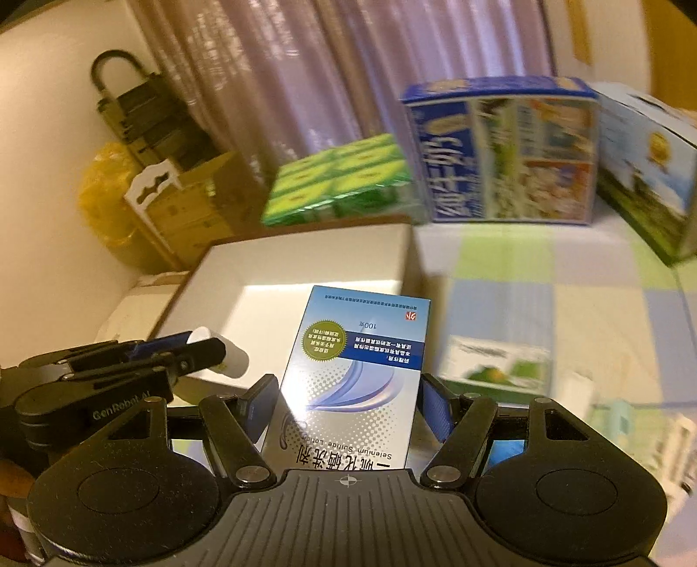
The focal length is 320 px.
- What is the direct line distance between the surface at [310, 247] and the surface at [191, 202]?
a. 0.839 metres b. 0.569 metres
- a. 0.839 metres
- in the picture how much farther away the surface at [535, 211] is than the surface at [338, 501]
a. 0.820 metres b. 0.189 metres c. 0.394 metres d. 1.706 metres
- c. 0.394 metres
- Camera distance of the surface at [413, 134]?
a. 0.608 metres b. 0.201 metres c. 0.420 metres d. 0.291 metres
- c. 0.420 metres
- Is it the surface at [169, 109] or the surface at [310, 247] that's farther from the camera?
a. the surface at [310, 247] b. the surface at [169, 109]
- b. the surface at [169, 109]
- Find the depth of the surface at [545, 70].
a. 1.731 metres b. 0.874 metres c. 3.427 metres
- b. 0.874 metres
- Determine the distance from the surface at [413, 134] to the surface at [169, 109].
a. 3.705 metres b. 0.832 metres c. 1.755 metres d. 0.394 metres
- c. 1.755 metres
